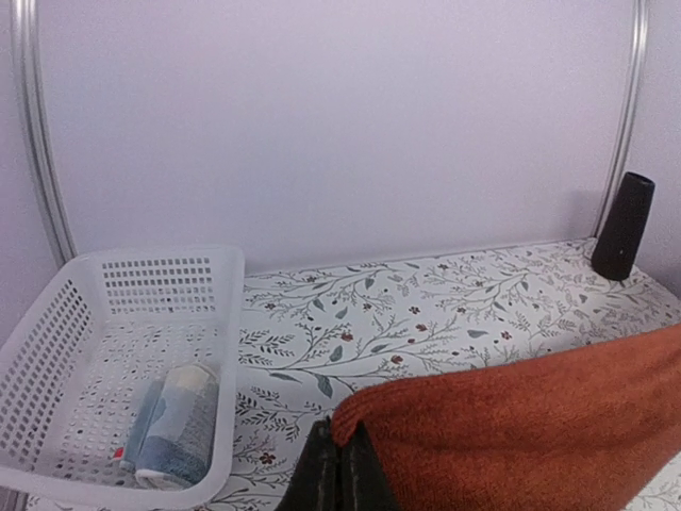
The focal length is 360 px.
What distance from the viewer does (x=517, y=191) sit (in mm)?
675

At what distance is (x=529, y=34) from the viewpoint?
1.702 feet

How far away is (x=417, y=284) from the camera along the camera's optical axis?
1.912 feet

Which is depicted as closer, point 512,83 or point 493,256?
point 512,83

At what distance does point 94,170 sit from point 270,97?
29.5 centimetres

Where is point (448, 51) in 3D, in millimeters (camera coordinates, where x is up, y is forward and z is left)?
(323, 511, -181)

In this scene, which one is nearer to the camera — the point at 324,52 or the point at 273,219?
the point at 324,52

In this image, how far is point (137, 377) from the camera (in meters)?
0.380

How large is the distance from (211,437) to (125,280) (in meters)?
0.272

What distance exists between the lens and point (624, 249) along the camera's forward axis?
22.05 inches

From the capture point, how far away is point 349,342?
0.463m

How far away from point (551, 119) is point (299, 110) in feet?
1.654

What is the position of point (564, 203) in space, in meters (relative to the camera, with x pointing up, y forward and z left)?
(0.109, 0.727, -0.528)

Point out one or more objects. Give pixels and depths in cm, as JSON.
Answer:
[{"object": "basket", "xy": [64, 331], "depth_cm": 36.2}, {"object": "blue white can", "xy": [176, 427], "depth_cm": 26.8}]

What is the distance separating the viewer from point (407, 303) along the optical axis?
21.12 inches

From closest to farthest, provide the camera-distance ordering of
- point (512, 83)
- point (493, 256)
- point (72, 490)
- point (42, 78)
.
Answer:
point (72, 490) < point (42, 78) < point (512, 83) < point (493, 256)

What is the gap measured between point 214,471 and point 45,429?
25.5 cm

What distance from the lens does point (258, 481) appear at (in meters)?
0.287
